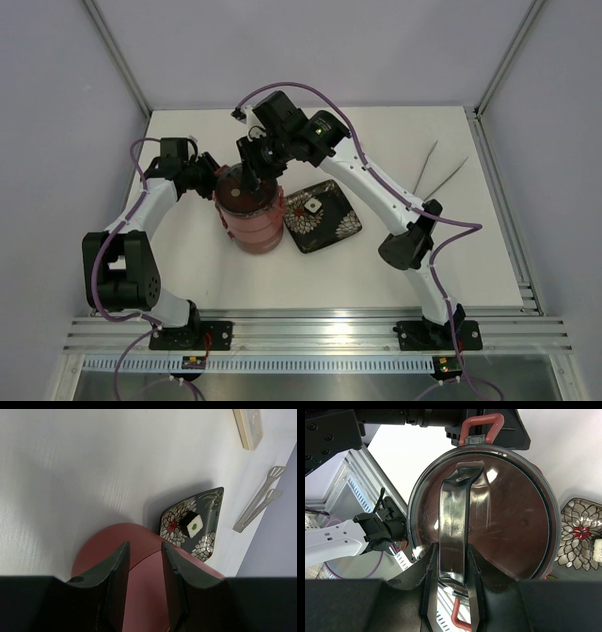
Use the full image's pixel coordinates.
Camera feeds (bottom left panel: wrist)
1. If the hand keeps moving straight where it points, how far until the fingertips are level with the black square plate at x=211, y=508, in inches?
Roughly 7.9 in
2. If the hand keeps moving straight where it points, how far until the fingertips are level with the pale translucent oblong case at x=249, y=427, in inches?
Roughly 12.4 in
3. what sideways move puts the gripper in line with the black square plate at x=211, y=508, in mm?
Right: 139 mm
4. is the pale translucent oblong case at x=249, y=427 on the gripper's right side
Yes
